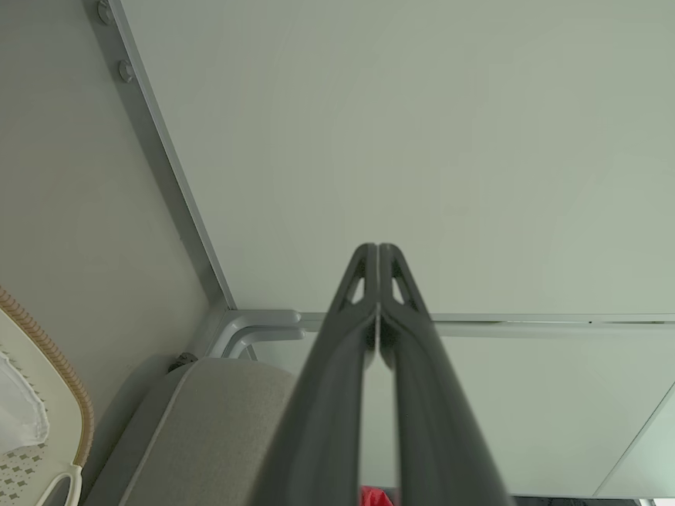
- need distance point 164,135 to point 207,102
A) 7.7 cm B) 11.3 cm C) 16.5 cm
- B
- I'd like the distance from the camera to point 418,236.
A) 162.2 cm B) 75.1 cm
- B
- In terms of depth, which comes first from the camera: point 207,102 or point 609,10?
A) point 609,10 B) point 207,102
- A
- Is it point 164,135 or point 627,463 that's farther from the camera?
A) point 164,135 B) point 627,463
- B
